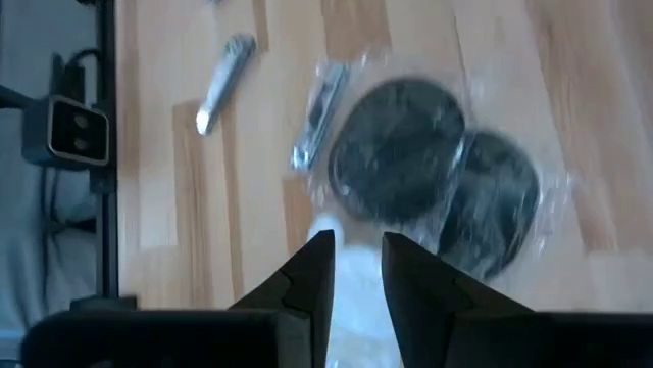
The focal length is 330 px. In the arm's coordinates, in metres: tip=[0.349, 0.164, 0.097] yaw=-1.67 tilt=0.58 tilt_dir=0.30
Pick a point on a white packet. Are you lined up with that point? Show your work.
White packet: pixel (351, 267)
Going straight down, the gripper lands at: (385, 243)
Offset right in the picture ~ -0.017 m
Offset up in the picture ~ -0.014 m
Picture right, in the arm's axes = (cos(yaw), sin(yaw)) = (cos(-1.67), sin(-1.67)) = (-0.099, -0.995)
Picture up, in the arm's axes = (-sin(yaw), cos(yaw)) = (0.995, -0.099)
Move = offset right * picture right + offset up * picture up = -0.017 * (-0.099, -0.995) + (-0.014) * (0.995, -0.099) = (-0.012, 0.018) m
New position = tip + move = (0.349, 0.164) + (-0.012, 0.018) = (0.337, 0.182) m
Distance to move = sqrt((-0.012)**2 + 0.018**2) = 0.022 m
Lined up (within 0.02 m)? 0.022 >= 0.02, so no
